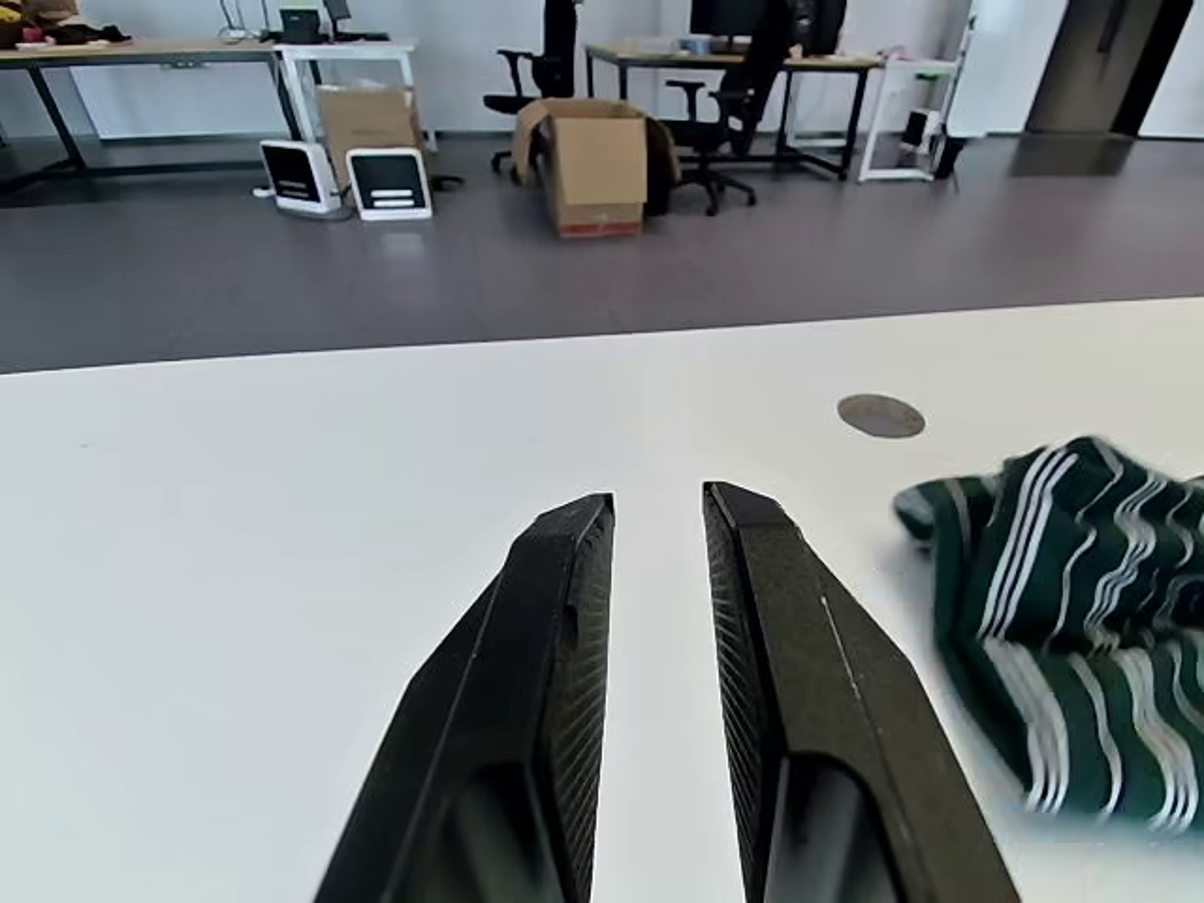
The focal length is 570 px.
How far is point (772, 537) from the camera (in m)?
0.074
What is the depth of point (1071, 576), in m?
0.219
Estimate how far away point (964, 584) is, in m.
0.230
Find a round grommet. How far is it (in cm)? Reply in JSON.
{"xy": [883, 416], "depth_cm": 36.5}
